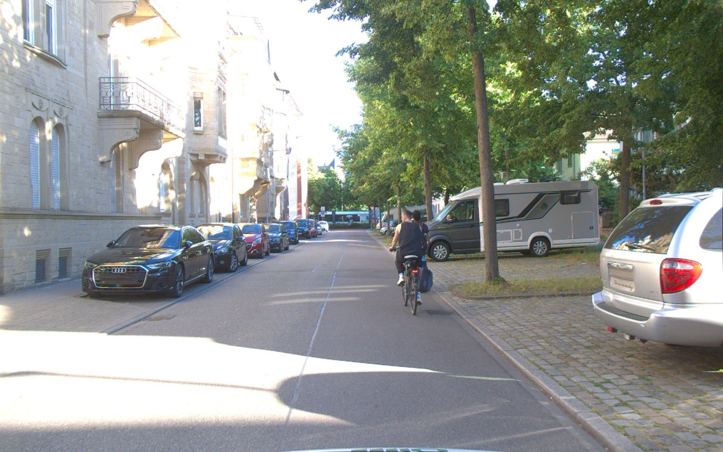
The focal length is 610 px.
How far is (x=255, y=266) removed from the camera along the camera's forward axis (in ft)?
71.3

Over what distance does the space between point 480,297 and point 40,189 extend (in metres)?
10.7

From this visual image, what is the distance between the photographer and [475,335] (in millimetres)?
8525

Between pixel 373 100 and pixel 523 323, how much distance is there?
17466 millimetres

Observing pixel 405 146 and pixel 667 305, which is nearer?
pixel 667 305

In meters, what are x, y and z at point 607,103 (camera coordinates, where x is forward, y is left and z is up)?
(17.38, -6.86, 3.25)

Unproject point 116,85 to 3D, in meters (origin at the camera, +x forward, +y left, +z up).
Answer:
(19.33, 7.99, 4.14)

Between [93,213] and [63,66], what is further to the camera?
[93,213]

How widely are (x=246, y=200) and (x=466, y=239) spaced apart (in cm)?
2306

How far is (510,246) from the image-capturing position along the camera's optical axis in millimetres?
22043

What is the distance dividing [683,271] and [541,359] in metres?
1.89

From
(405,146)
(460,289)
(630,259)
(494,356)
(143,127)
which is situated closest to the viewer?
(630,259)

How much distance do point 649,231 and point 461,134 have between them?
20094mm

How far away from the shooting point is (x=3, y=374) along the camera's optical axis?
674 centimetres

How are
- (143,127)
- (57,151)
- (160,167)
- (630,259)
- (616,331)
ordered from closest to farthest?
1. (630,259)
2. (616,331)
3. (57,151)
4. (143,127)
5. (160,167)

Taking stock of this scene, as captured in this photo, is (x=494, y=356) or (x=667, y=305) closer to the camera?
(x=667, y=305)

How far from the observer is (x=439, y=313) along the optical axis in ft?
34.5

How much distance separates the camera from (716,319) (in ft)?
18.3

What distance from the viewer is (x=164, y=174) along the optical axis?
25.5 metres

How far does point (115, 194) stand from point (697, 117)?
16280mm

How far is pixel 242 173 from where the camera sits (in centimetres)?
3895

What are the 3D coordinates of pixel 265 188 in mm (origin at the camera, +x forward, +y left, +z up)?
(45645, 7670, 2429)

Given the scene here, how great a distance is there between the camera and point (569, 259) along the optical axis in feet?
65.0
